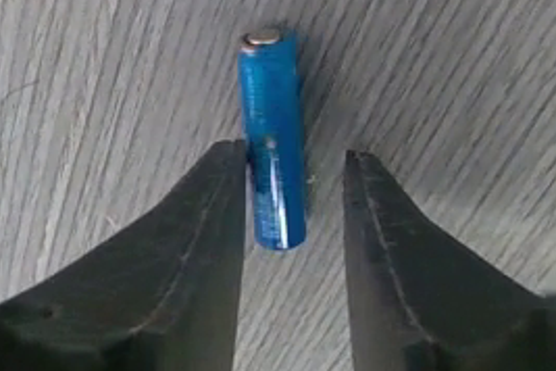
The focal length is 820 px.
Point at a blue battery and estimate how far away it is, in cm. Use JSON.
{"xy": [269, 80], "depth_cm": 14.1}
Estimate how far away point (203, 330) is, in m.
0.098
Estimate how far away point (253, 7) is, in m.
0.146
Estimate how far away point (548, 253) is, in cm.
14.5
